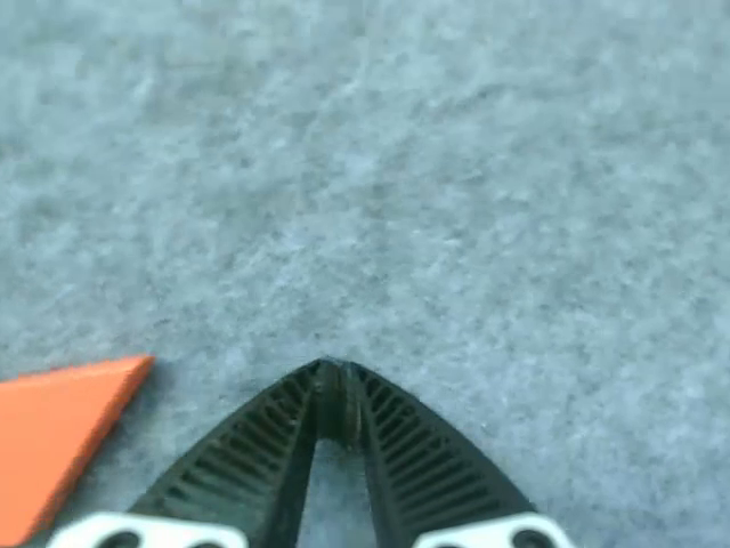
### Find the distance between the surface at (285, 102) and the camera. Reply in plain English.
It's about 11.2 cm away.

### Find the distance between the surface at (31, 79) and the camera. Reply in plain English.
It's about 11.1 cm away.

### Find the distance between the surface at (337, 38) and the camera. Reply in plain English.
It's about 11.0 cm away.

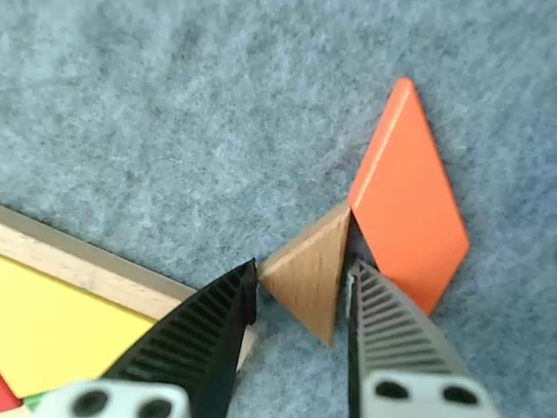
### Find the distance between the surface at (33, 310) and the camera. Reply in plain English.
It's about 11.9 cm away.

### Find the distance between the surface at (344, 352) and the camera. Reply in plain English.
It's about 13.1 cm away.

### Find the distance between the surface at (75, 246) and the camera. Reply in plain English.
It's about 11.6 cm away.

